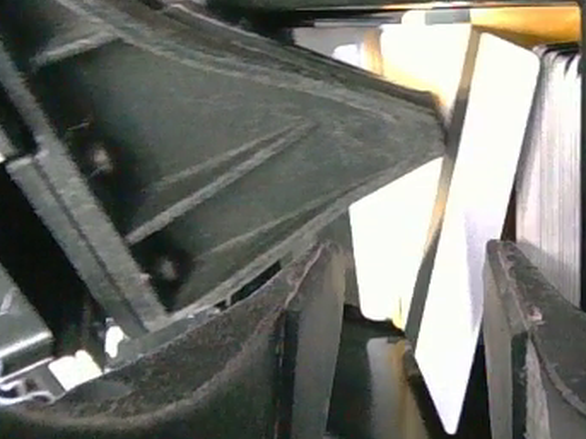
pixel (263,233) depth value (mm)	180
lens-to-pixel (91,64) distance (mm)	152
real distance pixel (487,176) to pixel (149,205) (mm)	72
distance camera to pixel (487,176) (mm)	157
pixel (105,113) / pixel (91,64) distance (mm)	11
